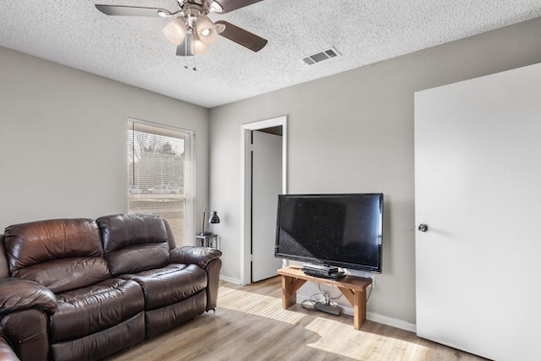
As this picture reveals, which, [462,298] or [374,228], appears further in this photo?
[374,228]

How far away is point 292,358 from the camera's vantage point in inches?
87.7

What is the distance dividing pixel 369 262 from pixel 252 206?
1.97 metres

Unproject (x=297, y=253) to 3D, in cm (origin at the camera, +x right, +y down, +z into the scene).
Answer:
(29, 79, 314)

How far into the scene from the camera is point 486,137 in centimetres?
216

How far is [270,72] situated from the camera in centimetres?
323

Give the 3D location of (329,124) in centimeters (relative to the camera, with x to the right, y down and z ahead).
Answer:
(67, -63, 328)

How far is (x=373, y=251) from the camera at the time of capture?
2.62 m

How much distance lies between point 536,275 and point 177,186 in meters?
3.93

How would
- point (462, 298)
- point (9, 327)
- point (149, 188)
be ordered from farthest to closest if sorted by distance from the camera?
point (149, 188) > point (462, 298) > point (9, 327)

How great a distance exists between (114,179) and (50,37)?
4.96 feet

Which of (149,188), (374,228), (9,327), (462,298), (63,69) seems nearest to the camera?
(9,327)

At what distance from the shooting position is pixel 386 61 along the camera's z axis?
9.50 feet

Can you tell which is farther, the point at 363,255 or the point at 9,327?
the point at 363,255

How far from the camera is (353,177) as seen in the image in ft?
10.1

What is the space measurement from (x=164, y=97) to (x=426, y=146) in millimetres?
3285

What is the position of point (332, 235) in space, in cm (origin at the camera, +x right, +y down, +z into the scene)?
(63, 55, 290)

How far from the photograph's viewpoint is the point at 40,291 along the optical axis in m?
1.92

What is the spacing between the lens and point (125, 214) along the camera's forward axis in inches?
139

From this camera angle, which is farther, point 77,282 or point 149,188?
point 149,188

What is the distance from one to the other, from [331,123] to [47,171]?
295 cm

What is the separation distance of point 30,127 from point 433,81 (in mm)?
3778

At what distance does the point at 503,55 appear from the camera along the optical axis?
2.31m
